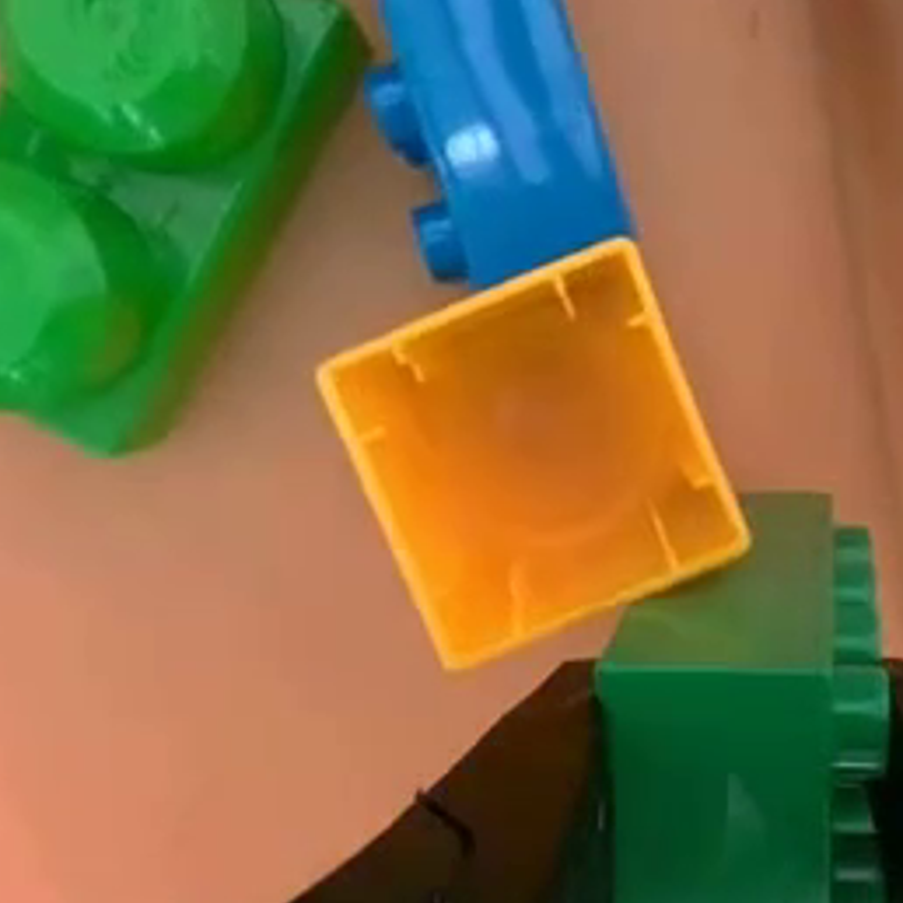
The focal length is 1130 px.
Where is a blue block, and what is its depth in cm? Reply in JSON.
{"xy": [481, 103], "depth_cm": 11.9}
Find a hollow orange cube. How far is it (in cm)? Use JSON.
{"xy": [519, 418], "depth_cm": 11.4}
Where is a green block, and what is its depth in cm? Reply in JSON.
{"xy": [61, 260], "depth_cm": 11.8}
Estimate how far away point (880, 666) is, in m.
0.094
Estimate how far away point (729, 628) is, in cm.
9.6
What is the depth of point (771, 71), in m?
0.149
